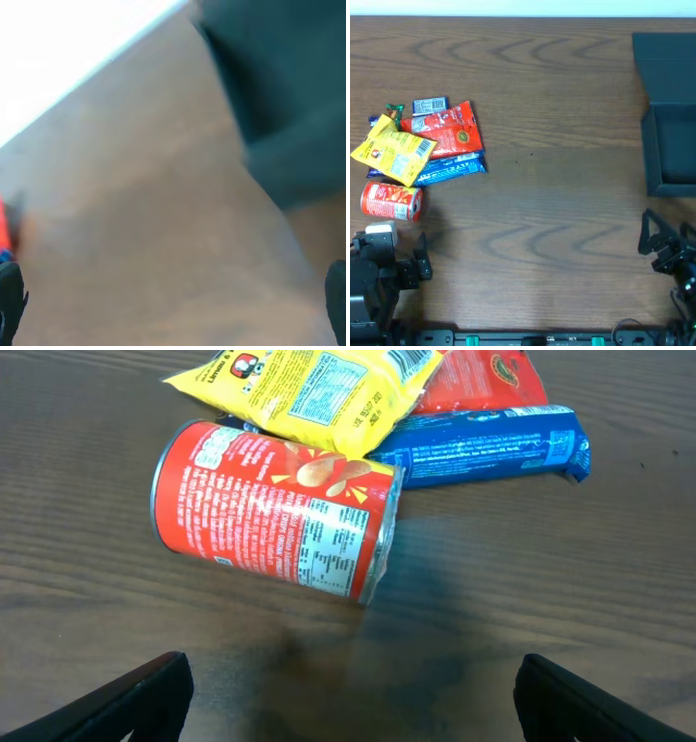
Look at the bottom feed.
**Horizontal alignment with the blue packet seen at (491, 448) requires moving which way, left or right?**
Right.

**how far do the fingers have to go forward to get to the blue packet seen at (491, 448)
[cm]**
15.1cm.

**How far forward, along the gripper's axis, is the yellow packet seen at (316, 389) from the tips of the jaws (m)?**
0.141m.

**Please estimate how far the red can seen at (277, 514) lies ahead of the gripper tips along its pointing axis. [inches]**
2.5in.

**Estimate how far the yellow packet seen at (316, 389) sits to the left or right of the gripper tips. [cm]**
Left 1.9cm.

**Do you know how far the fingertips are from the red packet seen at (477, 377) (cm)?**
23.1cm.

